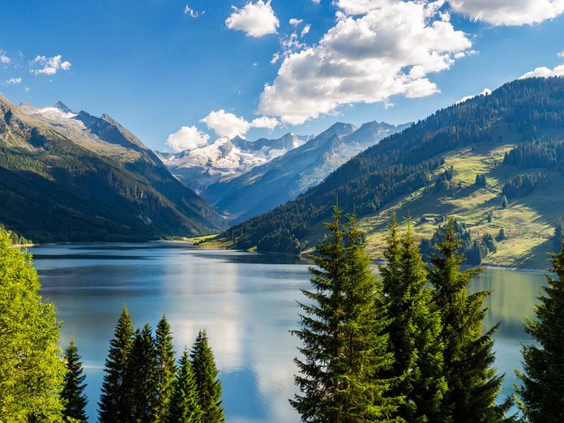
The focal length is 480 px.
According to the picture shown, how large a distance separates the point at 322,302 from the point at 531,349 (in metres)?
11.1

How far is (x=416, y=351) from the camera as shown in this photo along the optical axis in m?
24.1

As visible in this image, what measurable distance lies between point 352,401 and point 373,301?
14.6 feet

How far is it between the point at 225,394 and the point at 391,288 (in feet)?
129

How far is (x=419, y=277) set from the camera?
2527 cm

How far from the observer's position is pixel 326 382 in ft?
74.3

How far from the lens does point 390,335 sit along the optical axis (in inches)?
993

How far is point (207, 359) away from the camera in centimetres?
4118

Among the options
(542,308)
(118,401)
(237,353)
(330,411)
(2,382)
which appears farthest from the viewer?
(237,353)

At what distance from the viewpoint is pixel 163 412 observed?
39112 millimetres

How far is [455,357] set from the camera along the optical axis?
26609 mm

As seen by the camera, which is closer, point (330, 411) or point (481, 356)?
point (330, 411)

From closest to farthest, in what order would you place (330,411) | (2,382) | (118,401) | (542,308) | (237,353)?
(2,382)
(330,411)
(542,308)
(118,401)
(237,353)

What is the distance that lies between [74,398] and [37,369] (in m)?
21.6

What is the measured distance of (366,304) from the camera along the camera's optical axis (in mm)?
22183

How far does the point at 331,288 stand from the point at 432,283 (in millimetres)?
8108

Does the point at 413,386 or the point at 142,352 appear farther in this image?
the point at 142,352

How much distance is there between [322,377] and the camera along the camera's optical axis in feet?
74.2

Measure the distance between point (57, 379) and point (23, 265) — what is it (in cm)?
523

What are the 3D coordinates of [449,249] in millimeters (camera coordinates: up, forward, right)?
(-2082, 27793, 9156)

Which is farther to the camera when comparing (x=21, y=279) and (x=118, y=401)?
(x=118, y=401)

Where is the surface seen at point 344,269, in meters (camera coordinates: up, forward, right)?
(-2.61, 22.16, 2.78)

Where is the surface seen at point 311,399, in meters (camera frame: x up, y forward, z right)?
(-8.81, 22.96, 1.35)
